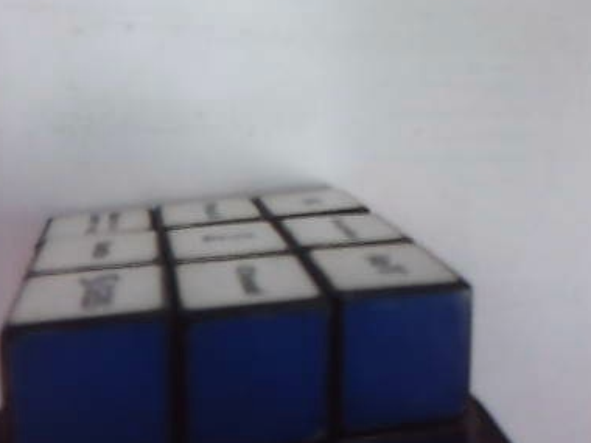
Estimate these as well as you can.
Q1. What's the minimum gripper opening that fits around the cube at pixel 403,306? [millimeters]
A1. Approximately 17 mm

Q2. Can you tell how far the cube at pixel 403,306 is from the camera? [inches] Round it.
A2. Approximately 3 in

